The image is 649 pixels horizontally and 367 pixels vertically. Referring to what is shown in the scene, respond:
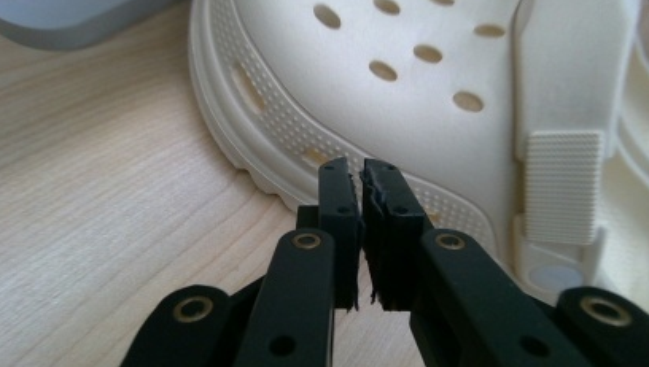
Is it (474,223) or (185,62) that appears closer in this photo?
(474,223)

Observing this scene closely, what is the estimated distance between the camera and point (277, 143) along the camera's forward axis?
124 millimetres

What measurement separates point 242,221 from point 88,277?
0.055 metres

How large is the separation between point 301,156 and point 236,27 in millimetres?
52

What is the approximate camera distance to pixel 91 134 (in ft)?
0.421

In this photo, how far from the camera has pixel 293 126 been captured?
11.7cm

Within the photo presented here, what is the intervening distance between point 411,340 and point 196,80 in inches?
5.66

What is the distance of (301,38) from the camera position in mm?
110

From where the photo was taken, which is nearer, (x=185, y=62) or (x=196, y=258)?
(x=196, y=258)

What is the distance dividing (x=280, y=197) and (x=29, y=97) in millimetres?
100

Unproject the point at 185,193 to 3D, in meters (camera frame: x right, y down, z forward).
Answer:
(-0.055, 0.004, 0.135)

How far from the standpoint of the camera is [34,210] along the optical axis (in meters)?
0.115

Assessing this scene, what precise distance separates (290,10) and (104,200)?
9.3 cm

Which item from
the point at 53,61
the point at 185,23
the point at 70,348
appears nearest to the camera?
the point at 70,348

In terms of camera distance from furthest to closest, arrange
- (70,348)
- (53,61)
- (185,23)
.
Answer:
1. (185,23)
2. (53,61)
3. (70,348)

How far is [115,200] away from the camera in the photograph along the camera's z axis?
0.409 feet

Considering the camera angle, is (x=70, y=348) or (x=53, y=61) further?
(x=53, y=61)

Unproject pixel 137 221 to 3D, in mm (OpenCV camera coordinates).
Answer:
(-69, 14, 126)

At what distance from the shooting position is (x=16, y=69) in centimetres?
12.5

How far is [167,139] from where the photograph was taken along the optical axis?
13.9cm

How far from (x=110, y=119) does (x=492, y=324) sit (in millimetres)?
143

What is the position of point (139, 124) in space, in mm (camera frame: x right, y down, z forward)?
(-74, -23, 136)

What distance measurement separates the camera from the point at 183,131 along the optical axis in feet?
0.466
